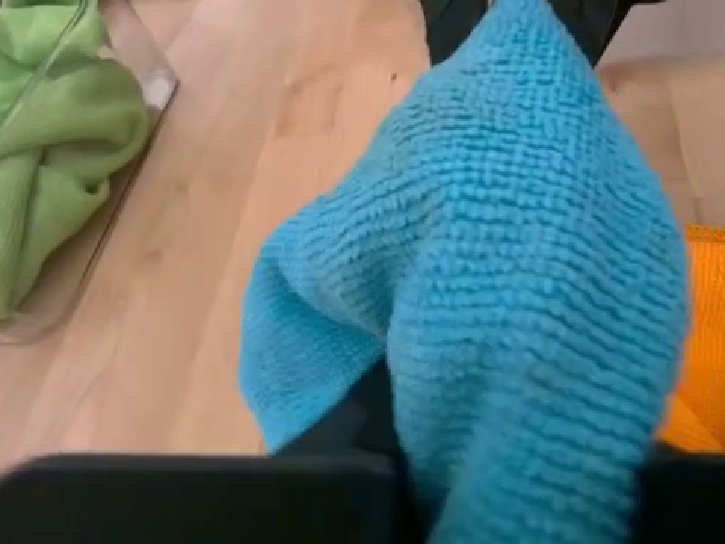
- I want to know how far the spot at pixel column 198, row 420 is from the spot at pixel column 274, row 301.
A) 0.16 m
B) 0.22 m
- A) 0.16 m
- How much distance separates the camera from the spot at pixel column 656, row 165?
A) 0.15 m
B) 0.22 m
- B) 0.22 m
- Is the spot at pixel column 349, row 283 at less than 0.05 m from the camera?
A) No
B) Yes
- A) No
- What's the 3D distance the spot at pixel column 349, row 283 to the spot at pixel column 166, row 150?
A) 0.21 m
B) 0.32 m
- B) 0.32 m
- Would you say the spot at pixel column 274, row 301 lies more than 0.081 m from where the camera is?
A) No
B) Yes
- B) Yes
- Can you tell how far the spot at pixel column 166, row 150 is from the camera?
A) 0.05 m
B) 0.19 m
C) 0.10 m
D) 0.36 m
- D) 0.36 m
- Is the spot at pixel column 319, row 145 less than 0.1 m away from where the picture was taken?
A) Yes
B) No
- B) No
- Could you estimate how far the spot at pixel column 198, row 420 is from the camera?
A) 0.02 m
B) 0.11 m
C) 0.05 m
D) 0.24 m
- D) 0.24 m
